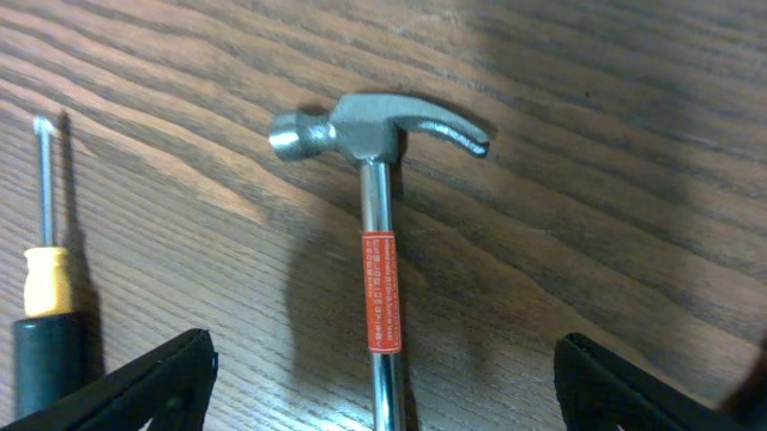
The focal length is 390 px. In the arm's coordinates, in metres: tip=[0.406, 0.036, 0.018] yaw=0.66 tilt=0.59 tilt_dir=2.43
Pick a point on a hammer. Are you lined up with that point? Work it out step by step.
Hammer: pixel (355, 131)
Where the gripper would land: (391, 341)
Error right in the picture ≈ -0.011 m
Error up in the picture ≈ 0.062 m
Picture right, in the arm's axes = (cos(yaw), sin(yaw)) = (cos(0.66), sin(0.66)) = (0.790, 0.613)
Picture up, in the arm's axes = (-sin(yaw), cos(yaw)) = (-0.613, 0.790)
Move = error right · picture right + error up · picture up = -0.011 · (0.790, 0.613) + 0.062 · (-0.613, 0.790) = (-0.047, 0.042) m
Goal = tip + move = (0.406, 0.036) + (-0.047, 0.042) = (0.359, 0.078) m
Distance to move = √((-0.047)² + 0.042²) = 0.063 m
Lined up (within 0.02 m)? 0.063 ≥ 0.02, so no
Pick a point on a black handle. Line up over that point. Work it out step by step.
Black handle: pixel (49, 337)
Where the gripper would land: (391, 341)
Error right in the picture ≈ -0.114 m
Error up in the picture ≈ -0.003 m
Picture right, in the arm's axes = (cos(yaw), sin(yaw)) = (cos(0.66), sin(0.66)) = (0.790, 0.613)
Picture up, in the arm's axes = (-sin(yaw), cos(yaw)) = (-0.613, 0.790)
Move = error right · picture right + error up · picture up = -0.114 · (0.790, 0.613) + (-0.003) · (-0.613, 0.790) = (-0.088, -0.072) m
Goal = tip + move = (0.406, 0.036) + (-0.088, -0.072) = (0.318, -0.036) m
Distance to move = √((-0.088)² + (-0.072)²) = 0.114 m
Lined up before moving (within 0.02 m)? 0.114 ≥ 0.02, so no
